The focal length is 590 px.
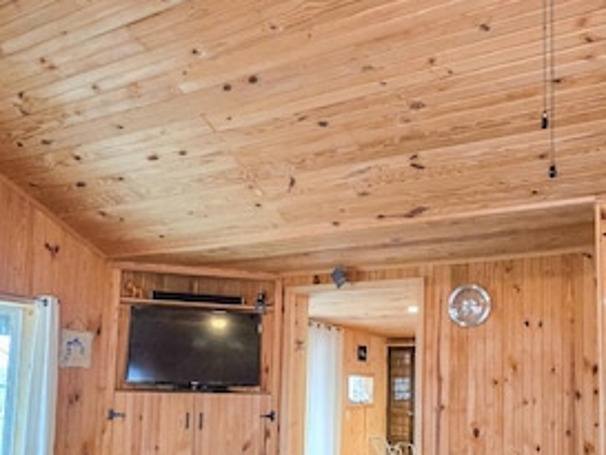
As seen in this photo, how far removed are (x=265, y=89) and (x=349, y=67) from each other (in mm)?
428

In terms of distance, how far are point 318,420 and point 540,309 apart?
13.1 ft

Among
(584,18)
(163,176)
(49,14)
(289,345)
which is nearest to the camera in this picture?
(584,18)

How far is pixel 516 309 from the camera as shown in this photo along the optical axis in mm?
3839

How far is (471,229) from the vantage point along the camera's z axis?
3.44 meters

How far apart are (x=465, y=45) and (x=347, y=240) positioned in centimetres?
162

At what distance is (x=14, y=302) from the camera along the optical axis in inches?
156

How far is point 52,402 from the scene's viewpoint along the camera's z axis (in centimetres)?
388

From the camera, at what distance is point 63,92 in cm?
324

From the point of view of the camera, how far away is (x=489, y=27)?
2.35 m

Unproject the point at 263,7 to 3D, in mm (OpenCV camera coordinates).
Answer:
(-137, -817, 2546)

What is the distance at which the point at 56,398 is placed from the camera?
4.01 m

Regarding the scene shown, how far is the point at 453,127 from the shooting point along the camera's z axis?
2756mm

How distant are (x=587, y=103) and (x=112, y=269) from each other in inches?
138

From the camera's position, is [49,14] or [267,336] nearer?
[49,14]

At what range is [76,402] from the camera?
420cm

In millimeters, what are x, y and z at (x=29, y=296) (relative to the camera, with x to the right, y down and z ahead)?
(-1775, 497, 4041)

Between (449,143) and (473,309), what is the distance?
1585 millimetres

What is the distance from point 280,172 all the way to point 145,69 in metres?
0.81

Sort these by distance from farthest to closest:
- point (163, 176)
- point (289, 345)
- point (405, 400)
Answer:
point (405, 400), point (289, 345), point (163, 176)

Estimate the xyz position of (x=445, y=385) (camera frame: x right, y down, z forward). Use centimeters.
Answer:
(101, 112, 396)

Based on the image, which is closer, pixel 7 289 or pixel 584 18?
pixel 584 18
